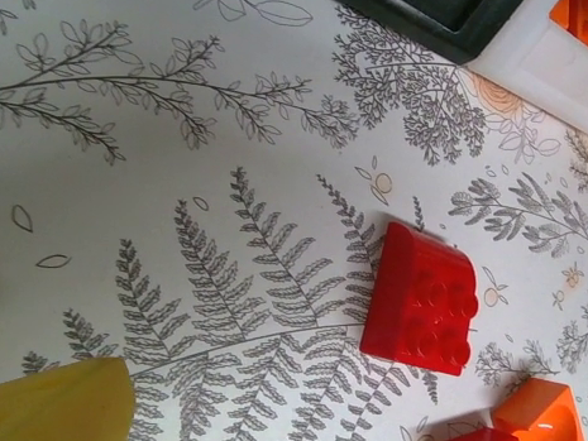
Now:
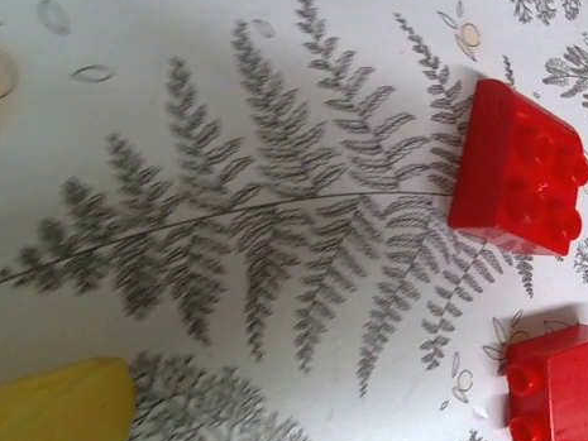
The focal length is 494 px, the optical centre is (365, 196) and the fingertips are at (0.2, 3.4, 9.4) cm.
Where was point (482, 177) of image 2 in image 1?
[388, 311]
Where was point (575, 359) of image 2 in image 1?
out of view
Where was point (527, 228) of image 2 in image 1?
[423, 359]
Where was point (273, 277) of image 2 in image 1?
[204, 414]
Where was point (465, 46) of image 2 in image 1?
[379, 193]
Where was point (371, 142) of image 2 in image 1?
[293, 287]
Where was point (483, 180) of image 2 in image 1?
[388, 316]
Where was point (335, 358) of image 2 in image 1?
out of view
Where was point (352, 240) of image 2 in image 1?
[274, 374]
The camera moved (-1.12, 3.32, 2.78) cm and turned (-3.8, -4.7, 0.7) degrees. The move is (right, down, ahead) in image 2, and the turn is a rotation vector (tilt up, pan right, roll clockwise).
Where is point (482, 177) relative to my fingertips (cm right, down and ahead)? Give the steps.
Same point in image 1: (388, 311)
Lens distortion: small
Without the rotation = (388, 311) rotated by (3.8, 4.7, -0.7) degrees = (430, 277)
Parallax in y = 277 - 177 = 100 px
Pixels from centre = 277 - 196 = 81 px
Depth = (focal length * move down - pixels from centre * move ahead) / parallax = (494 * 3.32 - 81 * 2.78) / 100 = (1640.08 - 225.18) / 100 = 1414.9 / 100 = 14.1 cm
Right of the camera = (x - centre x) * depth / focal length = (482 - 365) * 14.1 / 494 = 3.3 cm
Down from the camera = (y - centre y) * depth / focal length = (177 - 196) * 14.1 / 494 = -0.5 cm
Offset = (right, down, depth) - fingertips = (3.3, -0.5, 14.1) - (0.2, 3.4, 9.4) = (3.1, -3.9, 4.7) cm
Between the fingers? no
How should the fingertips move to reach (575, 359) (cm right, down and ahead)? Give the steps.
Same point in image 1: out of view, so can't triangulate
Estimated depth ≈ 14.8 cm
Right of the camera = (x - centre x) * depth / focal length = (575 - 365) * 14.8 / 494 = 6.3 cm
Down from the camera = (y - centre y) * depth / focal length = (359 - 196) * 14.8 / 494 = 4.9 cm
Offset = (right, down, depth) - fingertips = (6.3, 4.9, 14.8) - (0.2, 3.4, 9.4) = (6.1, 1.5, 5.4) cm
Between the fingers? no
